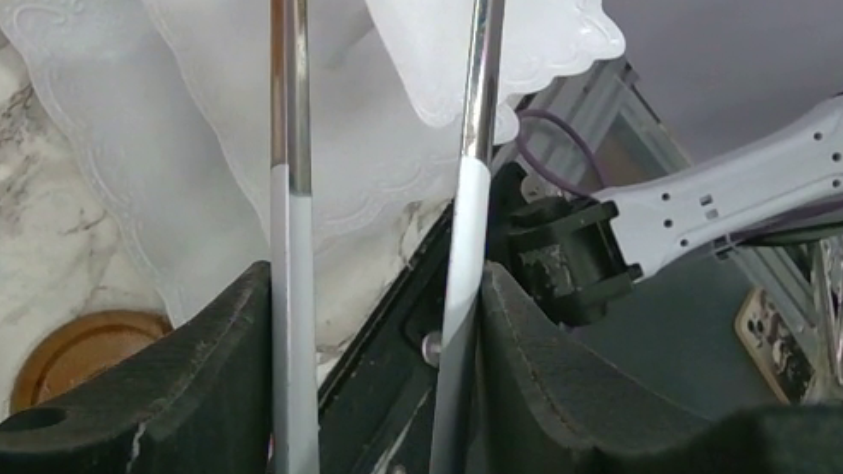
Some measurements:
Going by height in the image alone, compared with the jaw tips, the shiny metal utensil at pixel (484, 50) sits higher.
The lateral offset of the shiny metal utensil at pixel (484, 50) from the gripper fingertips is 2.1 cm right.
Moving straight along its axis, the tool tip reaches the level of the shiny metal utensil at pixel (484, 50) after 2.6 cm.
